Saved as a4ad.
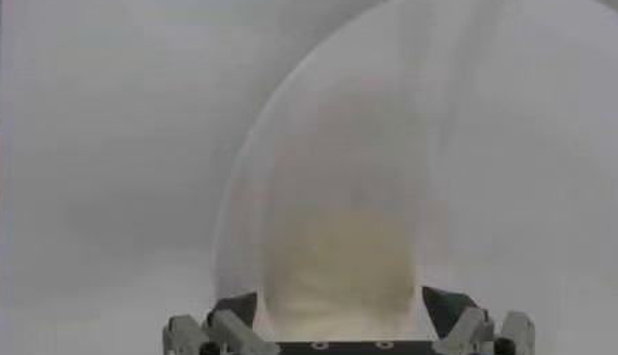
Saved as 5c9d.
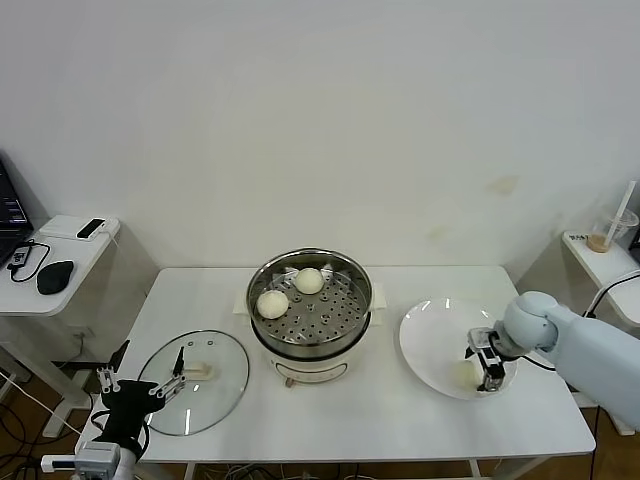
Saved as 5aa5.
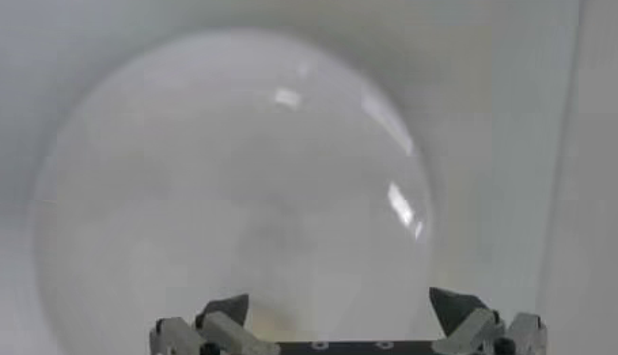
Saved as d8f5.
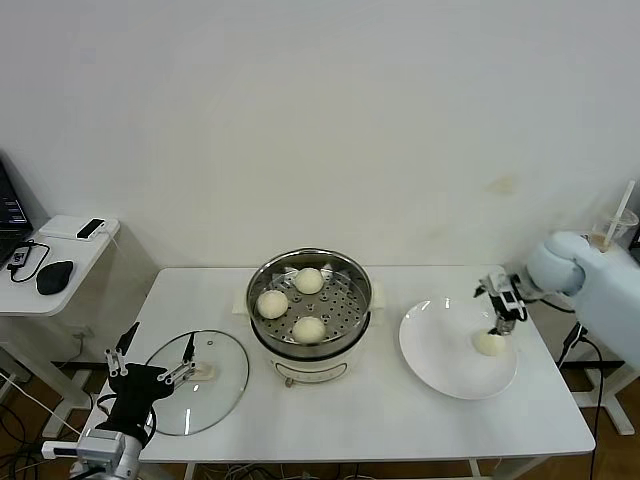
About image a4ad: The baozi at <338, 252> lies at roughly 248 millimetres from the camera.
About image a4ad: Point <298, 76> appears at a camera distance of 227 millimetres.
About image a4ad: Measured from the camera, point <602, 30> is 245 millimetres away.
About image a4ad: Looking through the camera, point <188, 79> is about 241 millimetres away.
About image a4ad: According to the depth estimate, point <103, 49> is 235 millimetres from the camera.
